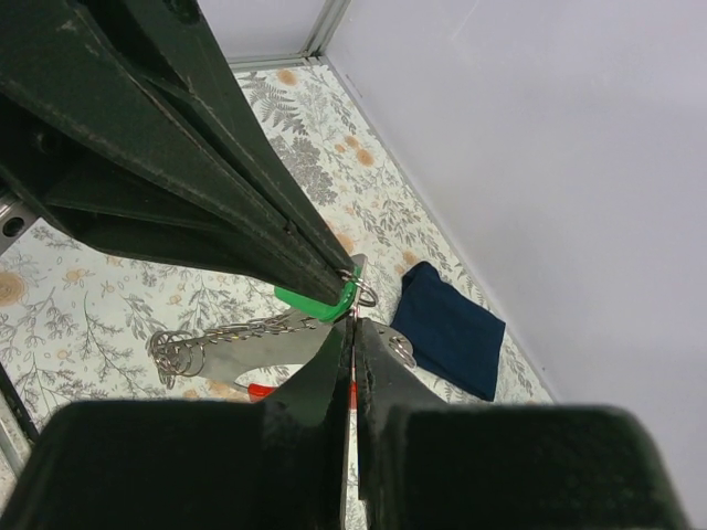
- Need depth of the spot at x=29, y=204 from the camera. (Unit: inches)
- 4.4 inches
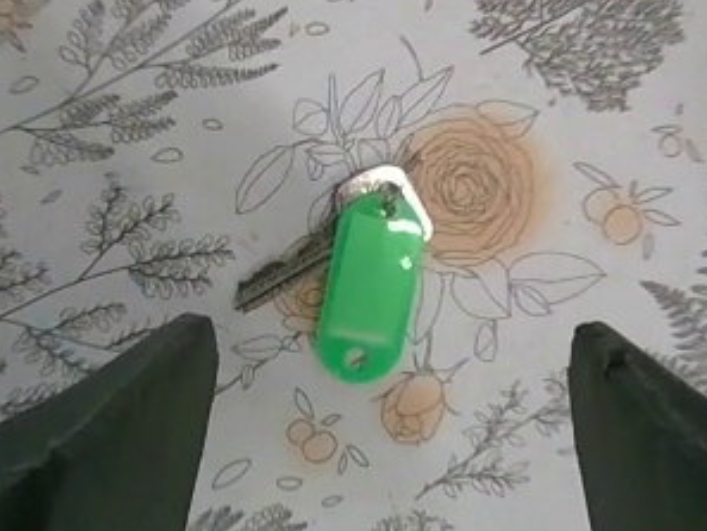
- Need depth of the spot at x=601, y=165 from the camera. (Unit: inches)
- 9.3 inches
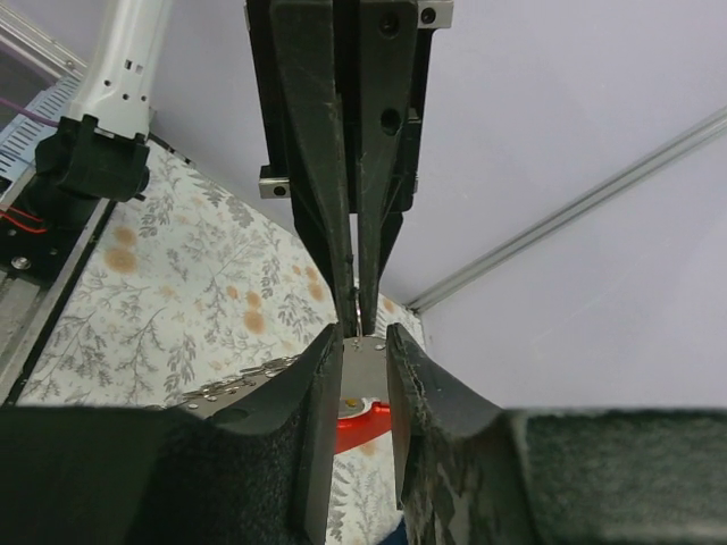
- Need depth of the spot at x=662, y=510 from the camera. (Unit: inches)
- 1.2 inches
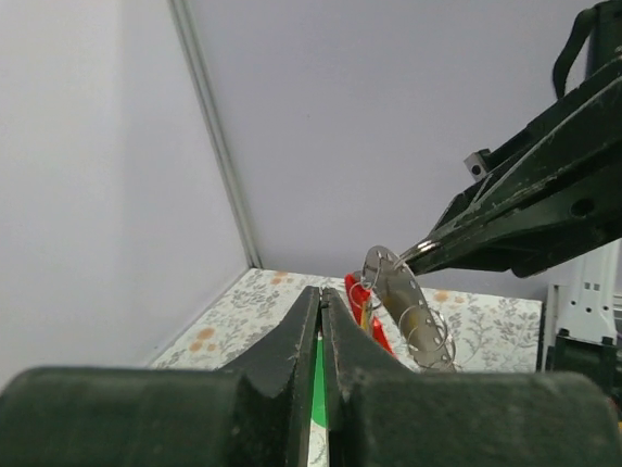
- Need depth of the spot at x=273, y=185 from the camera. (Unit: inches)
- 40.9 inches
